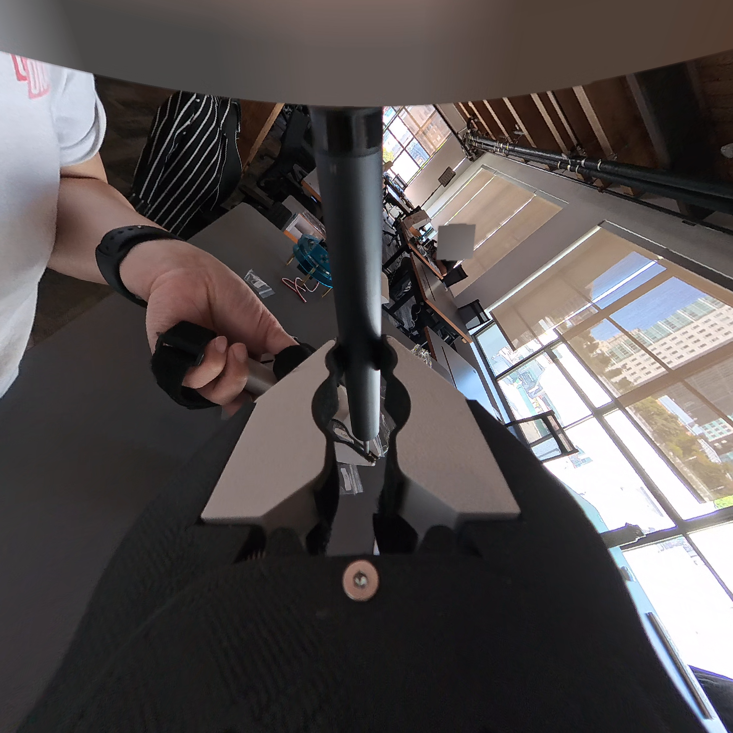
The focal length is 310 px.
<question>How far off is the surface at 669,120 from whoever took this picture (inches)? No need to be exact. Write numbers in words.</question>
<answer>One hundred ten inches.</answer>
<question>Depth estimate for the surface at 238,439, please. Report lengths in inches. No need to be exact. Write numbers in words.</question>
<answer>Three inches.</answer>
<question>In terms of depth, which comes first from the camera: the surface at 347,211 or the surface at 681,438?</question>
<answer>The surface at 347,211.</answer>
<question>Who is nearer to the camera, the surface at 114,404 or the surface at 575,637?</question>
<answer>The surface at 575,637.</answer>
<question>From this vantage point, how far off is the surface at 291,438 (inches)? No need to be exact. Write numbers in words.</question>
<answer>Three inches.</answer>
